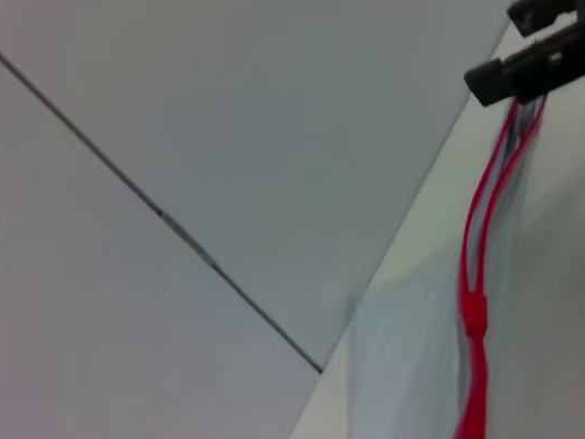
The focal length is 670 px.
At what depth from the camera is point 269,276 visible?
0.422 meters

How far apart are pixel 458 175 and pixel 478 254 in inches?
3.51

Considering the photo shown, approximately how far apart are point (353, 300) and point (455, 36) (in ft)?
0.793

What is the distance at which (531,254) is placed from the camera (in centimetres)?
40.6

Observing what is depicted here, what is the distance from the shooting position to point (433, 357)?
398 mm

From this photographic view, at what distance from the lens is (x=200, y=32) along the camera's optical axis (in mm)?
382

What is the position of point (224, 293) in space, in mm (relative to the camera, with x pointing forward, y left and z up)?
(399, 40, -44)

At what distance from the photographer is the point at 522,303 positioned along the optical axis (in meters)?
0.385

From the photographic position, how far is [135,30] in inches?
13.98

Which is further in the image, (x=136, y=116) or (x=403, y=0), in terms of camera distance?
(x=403, y=0)

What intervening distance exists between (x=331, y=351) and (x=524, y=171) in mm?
178

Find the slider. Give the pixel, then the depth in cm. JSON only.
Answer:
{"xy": [474, 314], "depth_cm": 39.4}

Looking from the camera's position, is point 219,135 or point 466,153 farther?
point 466,153

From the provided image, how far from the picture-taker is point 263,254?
1.371ft

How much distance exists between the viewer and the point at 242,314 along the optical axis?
40.8 centimetres

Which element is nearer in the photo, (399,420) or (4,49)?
(4,49)

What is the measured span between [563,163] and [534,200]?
32 millimetres

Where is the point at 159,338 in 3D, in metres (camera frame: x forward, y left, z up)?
(0.371, 0.073, -0.065)
